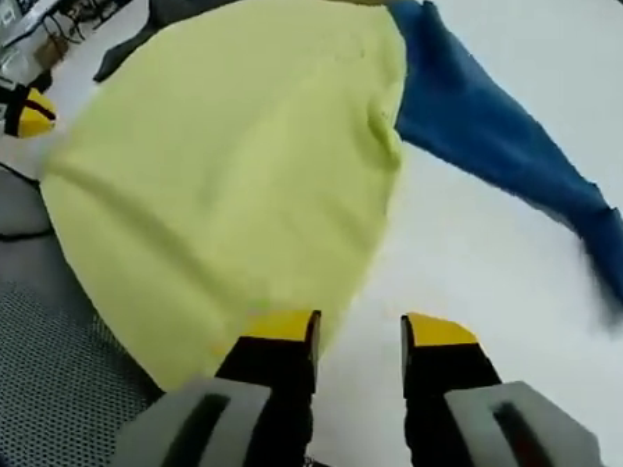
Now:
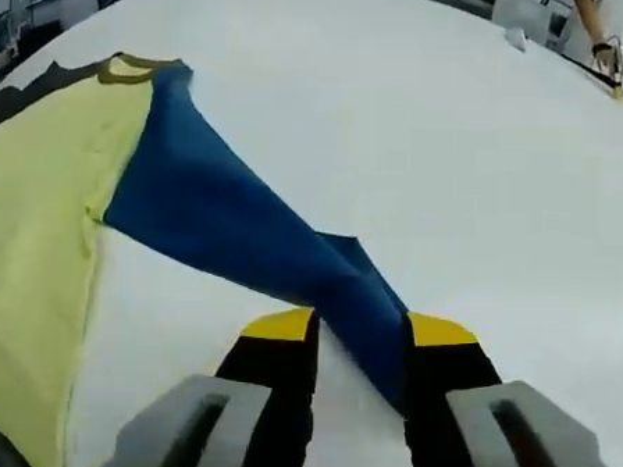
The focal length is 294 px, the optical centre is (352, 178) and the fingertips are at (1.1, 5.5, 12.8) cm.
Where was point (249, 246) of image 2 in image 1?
[536, 171]
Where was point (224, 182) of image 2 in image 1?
[510, 112]
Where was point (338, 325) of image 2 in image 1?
[594, 247]
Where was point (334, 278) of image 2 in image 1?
[597, 208]
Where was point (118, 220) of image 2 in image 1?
[414, 132]
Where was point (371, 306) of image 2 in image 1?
[616, 237]
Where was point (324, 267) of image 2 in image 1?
[590, 197]
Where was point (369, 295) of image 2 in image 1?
[615, 227]
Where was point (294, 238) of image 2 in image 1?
[566, 169]
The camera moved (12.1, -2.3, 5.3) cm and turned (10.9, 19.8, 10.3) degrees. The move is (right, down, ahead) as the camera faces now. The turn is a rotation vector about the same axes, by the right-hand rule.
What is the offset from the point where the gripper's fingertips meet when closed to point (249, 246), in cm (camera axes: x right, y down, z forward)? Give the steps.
In image 1: (536, 171)
Lens distortion: too large to triangulate
Estimated depth ≈ 15.7 cm
Right of the camera ≈ -5.9 cm
Down from the camera ≈ 3.9 cm
Offset = (right, down, depth) - fingertips = (-5.9, 3.9, 15.7) - (1.1, 5.5, 12.8) = (-7.0, -1.6, 2.9) cm
Between the fingers? no
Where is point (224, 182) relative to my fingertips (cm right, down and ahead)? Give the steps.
In image 1: (510, 112)
Lens distortion: too large to triangulate
Estimated depth ≈ 17.7 cm
Right of the camera ≈ -8.3 cm
Down from the camera ≈ 0.3 cm
Offset = (right, down, depth) - fingertips = (-8.3, 0.3, 17.7) - (1.1, 5.5, 12.8) = (-9.4, -5.2, 4.9) cm
Between the fingers? no
